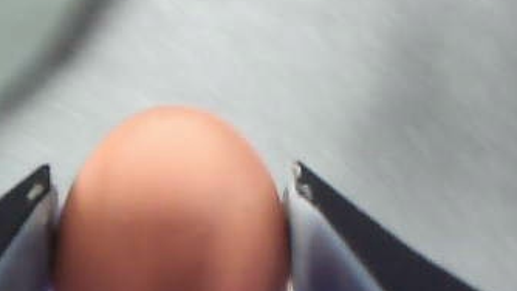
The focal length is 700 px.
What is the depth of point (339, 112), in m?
0.30
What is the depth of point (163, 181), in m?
0.11
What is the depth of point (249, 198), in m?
0.11
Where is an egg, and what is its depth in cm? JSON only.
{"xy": [171, 263], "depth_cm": 10.3}
